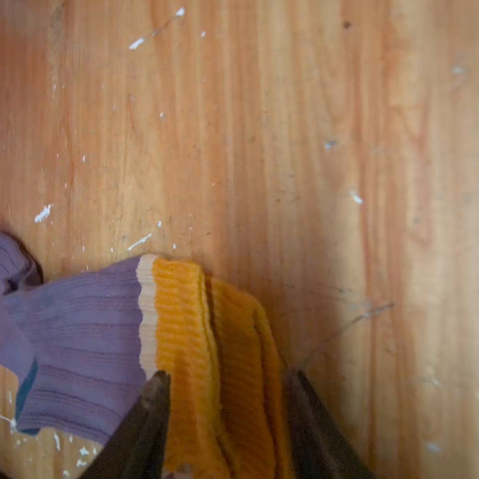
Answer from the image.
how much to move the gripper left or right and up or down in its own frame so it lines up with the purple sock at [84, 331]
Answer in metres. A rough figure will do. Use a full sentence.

To line the gripper up with the purple sock at [84, 331] in its own frame, it should move 0.08m left and 0.03m down.

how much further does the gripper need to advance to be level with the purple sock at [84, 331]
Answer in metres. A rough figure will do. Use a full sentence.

Moving straight along its axis, the tool tip reaches the level of the purple sock at [84, 331] after 0.05m.

